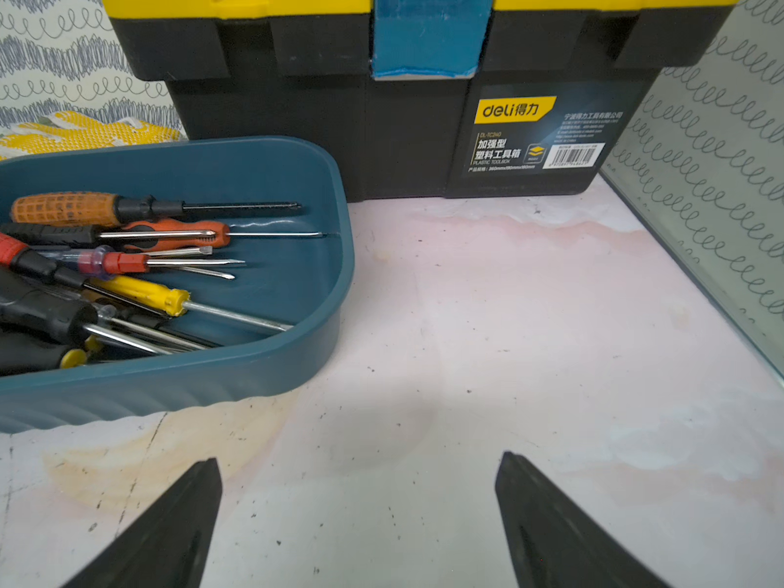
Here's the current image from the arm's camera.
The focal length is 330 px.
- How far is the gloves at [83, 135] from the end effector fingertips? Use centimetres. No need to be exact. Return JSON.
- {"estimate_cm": 41}
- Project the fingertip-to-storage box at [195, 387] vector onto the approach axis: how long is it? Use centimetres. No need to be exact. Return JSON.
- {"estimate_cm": 6}
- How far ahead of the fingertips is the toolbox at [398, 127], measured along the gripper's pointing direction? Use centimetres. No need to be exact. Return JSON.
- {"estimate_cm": 20}
